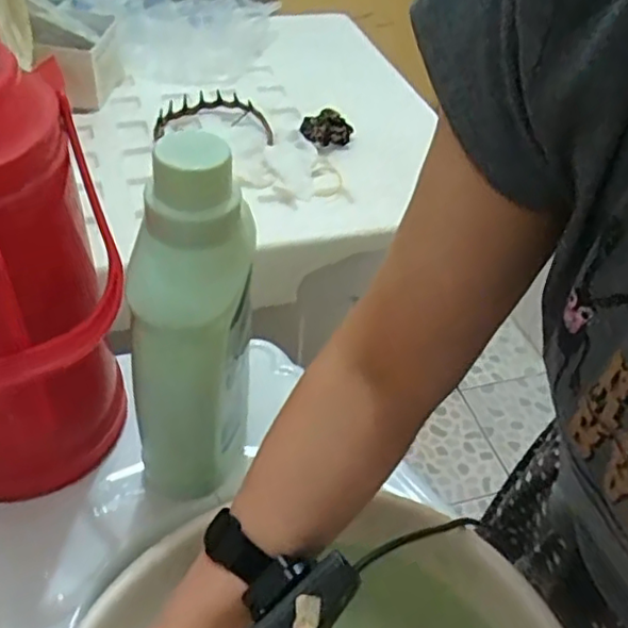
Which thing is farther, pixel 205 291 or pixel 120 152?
pixel 120 152

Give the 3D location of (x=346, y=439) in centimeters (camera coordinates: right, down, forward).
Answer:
(1.8, 7.1, 38.6)

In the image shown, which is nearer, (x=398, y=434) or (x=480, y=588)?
(x=398, y=434)

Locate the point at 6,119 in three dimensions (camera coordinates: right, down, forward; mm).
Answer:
(-170, -108, 377)

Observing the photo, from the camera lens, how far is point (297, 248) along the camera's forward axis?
741 mm

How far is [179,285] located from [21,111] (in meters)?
0.132

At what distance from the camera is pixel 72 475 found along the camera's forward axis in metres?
0.560

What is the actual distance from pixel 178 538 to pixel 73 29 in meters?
0.720

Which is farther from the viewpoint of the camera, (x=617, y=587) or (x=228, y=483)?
(x=228, y=483)

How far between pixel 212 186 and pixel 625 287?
24.6 cm

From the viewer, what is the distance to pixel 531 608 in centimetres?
42.6

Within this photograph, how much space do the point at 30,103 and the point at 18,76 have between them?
2.6 centimetres

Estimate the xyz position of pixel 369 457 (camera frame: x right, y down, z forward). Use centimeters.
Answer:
(3.2, 8.3, 39.5)

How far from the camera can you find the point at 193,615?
390 millimetres

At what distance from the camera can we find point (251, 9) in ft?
3.681

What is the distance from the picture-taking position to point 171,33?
41.89 inches

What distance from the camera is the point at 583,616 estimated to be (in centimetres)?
43.4

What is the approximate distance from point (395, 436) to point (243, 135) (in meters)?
0.588

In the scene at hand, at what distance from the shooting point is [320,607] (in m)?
0.369

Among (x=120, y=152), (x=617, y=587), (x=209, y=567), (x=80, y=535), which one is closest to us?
(x=617, y=587)

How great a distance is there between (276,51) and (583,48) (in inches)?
37.43

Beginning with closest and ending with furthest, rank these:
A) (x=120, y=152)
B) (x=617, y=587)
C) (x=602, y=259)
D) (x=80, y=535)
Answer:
(x=602, y=259)
(x=617, y=587)
(x=80, y=535)
(x=120, y=152)

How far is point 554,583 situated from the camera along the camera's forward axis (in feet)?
1.499
